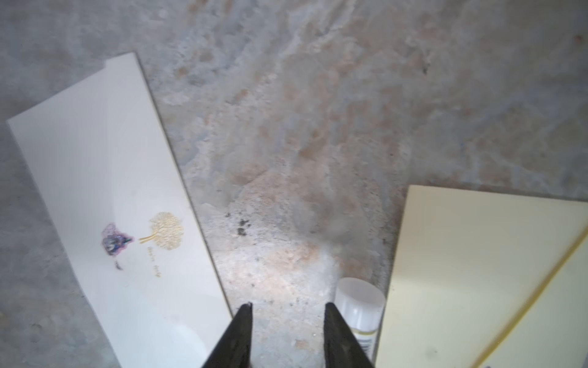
I'd like the distance from the camera to the purple seal at (115, 243). Reply in plain English.
In this image, the depth of the purple seal at (115, 243) is roughly 6 inches.

Would you say the cream envelope-like sheet at (477, 271) lies more than 2 inches from where the camera is?
Yes.

Depth check: is the glue stick at (359, 306) in front of the spot at pixel (223, 140) from the camera's point of view?
Yes.

I want to know how far the spot at pixel (347, 188) is from the camera. Reply in plain English.
The spot at pixel (347, 188) lies at roughly 5 inches from the camera.

I need to know which of the spot at pixel (330, 356) and the spot at pixel (234, 106) is farther from the camera. Reply in plain English.
Comparing the spot at pixel (234, 106) and the spot at pixel (330, 356), the more distant object is the spot at pixel (234, 106).

distance camera the spot at pixel (119, 106)
Reply in plain English.
In camera coordinates, the spot at pixel (119, 106) has a depth of 5 inches.

What distance is the spot at pixel (215, 27) from the camera at? Reply in plain English.
Seen from the camera, the spot at pixel (215, 27) lies at a depth of 5 inches.

From where this photo was taken, how far away is the spot at pixel (179, 29)? Reply in plain English.
Seen from the camera, the spot at pixel (179, 29) lies at a depth of 5 inches.

